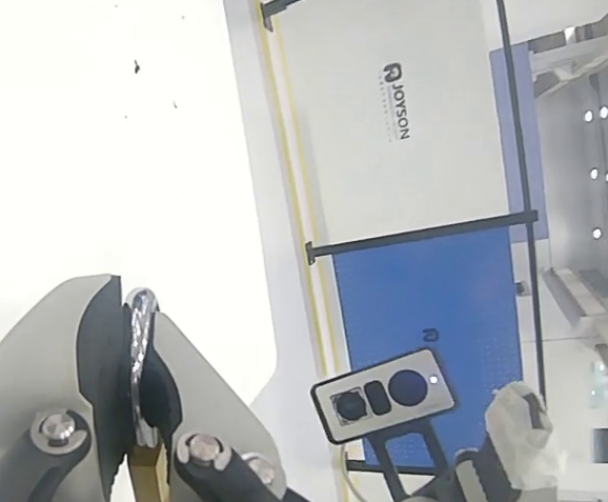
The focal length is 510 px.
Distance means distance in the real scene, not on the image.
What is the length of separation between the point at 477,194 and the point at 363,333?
984mm

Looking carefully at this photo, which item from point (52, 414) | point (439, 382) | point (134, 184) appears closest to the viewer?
point (52, 414)

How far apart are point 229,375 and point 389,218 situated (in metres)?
2.616

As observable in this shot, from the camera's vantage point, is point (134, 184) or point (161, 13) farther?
point (161, 13)

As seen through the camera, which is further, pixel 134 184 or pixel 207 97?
pixel 207 97

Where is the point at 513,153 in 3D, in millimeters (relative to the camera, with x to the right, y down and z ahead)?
(975, -454, 2884)

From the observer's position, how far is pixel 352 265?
326.3 centimetres

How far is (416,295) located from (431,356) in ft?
9.778

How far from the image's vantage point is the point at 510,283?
10.077ft

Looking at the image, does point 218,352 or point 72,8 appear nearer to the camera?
point 72,8

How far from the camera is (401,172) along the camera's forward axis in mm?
3040

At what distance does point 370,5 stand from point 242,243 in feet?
8.481

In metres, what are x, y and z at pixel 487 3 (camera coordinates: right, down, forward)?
(0.828, -1.147, 2.836)

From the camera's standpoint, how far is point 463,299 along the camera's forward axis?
10.300ft

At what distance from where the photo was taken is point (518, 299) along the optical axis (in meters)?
3.115

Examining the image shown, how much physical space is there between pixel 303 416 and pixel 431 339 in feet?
2.821

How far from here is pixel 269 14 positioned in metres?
3.031

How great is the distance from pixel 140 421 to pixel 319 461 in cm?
334.0

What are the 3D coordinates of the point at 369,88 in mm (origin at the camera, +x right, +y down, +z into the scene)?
(320, -841, 2997)

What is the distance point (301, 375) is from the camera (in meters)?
3.092

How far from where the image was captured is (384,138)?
3026mm

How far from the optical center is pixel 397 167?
9.977 feet

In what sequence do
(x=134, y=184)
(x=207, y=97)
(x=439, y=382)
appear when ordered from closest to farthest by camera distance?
1. (x=439, y=382)
2. (x=134, y=184)
3. (x=207, y=97)
